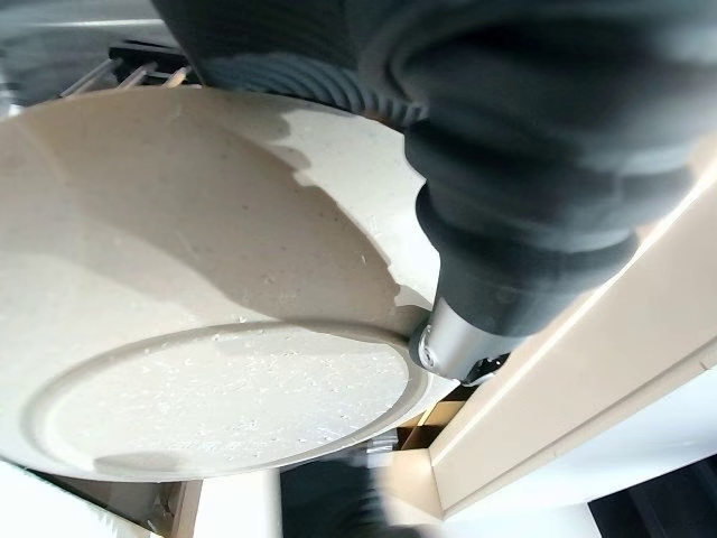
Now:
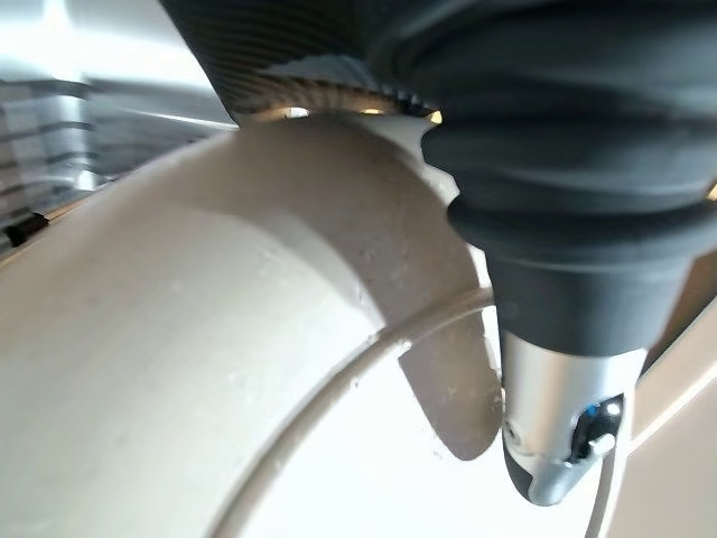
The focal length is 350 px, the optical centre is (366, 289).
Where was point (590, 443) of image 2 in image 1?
moved
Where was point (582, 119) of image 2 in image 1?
on the gripper
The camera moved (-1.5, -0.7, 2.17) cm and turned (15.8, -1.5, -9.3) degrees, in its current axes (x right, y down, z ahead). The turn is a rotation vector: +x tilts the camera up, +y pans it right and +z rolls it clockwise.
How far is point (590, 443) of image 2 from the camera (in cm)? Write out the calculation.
Same point in image 1: it moved, so can't triangulate
Depth by eye ≈ 7.5 cm
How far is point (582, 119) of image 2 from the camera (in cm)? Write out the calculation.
Same point in image 1: it moves with the camera, so can't triangulate
Depth by eye ≈ 4.8 cm
